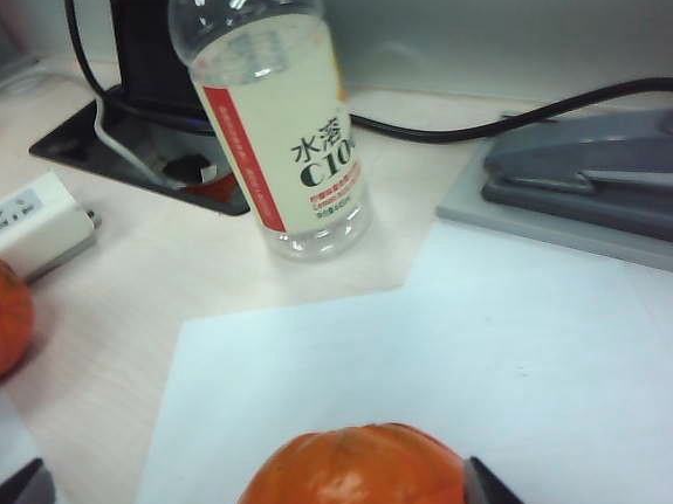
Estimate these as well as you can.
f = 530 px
Operator: Is the gripper going to be short of the grey stapler at (591, 171) even after moving 12 cm in the direction it points? True or false?
Robot: True
Operator: Should you shift left or right to be lined up with the grey stapler at (591, 171)?
Robot: Right
